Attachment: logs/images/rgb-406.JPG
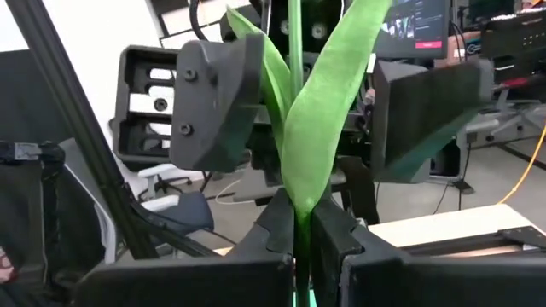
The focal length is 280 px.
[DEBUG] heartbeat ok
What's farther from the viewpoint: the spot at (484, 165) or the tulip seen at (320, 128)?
spot at (484, 165)
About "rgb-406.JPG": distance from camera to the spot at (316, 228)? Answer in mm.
80
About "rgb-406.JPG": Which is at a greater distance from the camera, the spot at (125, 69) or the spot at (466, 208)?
spot at (466, 208)
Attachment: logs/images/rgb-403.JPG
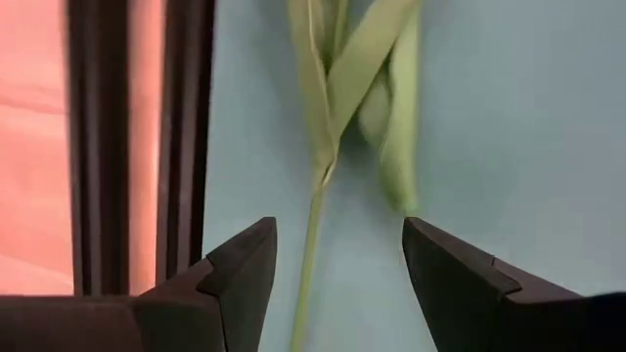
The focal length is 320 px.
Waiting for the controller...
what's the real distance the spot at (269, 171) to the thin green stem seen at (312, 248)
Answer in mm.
43
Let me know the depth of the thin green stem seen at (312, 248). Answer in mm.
154
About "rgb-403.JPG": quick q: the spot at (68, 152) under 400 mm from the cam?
Yes
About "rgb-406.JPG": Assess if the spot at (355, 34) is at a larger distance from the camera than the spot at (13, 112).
No
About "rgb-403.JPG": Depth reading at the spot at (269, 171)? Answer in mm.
150
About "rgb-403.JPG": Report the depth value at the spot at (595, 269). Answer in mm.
126
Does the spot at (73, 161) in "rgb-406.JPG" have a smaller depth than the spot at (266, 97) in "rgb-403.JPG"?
No
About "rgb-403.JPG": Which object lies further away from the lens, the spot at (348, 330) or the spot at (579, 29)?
spot at (348, 330)
